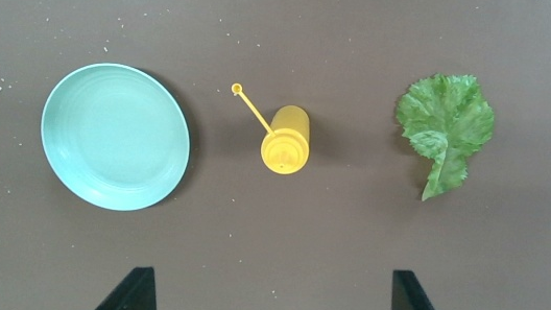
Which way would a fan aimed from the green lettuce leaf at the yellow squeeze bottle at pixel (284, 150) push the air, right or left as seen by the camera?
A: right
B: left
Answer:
B
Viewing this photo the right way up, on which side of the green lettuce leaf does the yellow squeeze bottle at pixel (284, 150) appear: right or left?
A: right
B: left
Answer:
B
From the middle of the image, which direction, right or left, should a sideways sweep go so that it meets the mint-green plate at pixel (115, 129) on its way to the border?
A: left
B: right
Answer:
A
